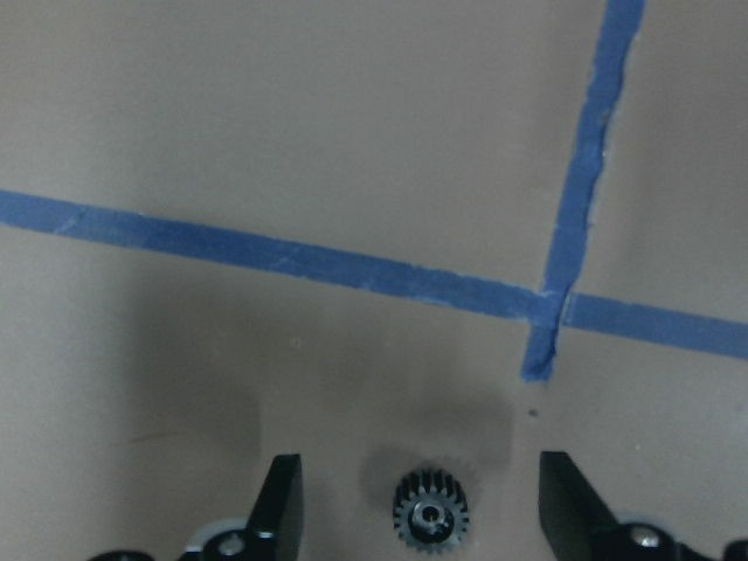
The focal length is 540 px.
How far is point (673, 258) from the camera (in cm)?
14.9
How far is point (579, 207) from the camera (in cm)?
14.8
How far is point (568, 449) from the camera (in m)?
0.159
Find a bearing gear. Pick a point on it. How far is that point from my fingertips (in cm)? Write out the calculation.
Where the fingertips would meet: pixel (419, 476), depth ≈ 16.0 cm
Bearing gear: pixel (429, 513), depth ≈ 16.1 cm
Ahead = object depth - fingertip depth = 16.1 - 16.0 = 0.1 cm
Right of the fingertips ≈ 0.3 cm
Down from the fingertips ≈ 1.1 cm
Distance = sqrt(ahead^2 + right^2 + down^2) = sqrt(0.1^2 + 0.3^2 + 1.1^2) = 1.1 cm
